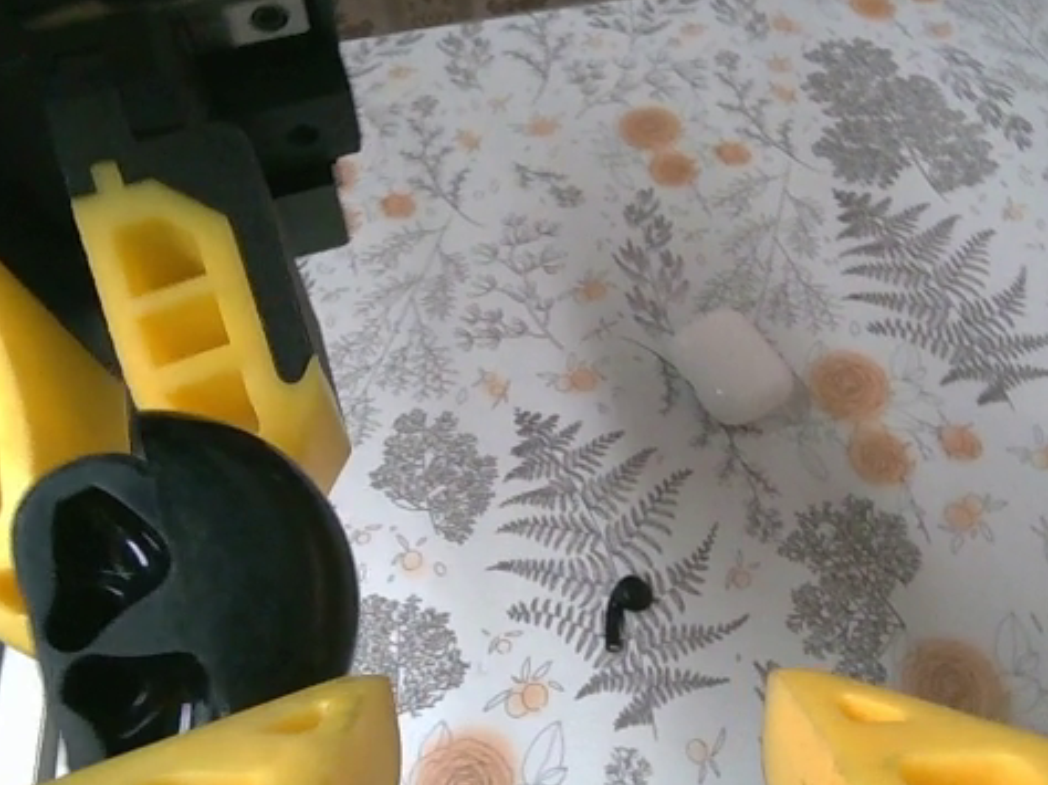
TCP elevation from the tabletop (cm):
25.8
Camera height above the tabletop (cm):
35.5
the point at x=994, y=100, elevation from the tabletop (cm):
0.0
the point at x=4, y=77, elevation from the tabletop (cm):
28.4
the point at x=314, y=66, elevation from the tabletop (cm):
26.6
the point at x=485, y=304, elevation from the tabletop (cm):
0.0
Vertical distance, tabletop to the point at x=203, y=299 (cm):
26.4
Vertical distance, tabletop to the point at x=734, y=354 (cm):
1.9
